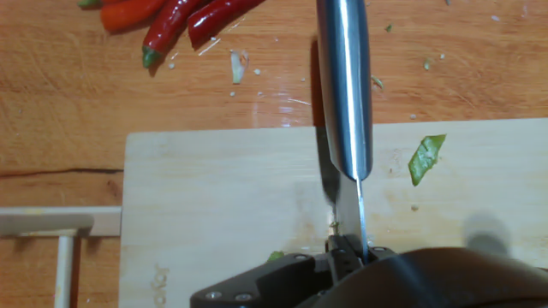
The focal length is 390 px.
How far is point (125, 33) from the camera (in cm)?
28.9
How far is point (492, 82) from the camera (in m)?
0.27
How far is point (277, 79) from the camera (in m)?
0.28
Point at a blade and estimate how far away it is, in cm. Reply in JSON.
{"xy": [351, 200], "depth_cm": 17.7}
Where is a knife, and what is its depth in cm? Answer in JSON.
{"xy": [343, 35], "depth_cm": 16.9}
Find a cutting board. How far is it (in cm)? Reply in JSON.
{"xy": [229, 189], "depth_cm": 24.9}
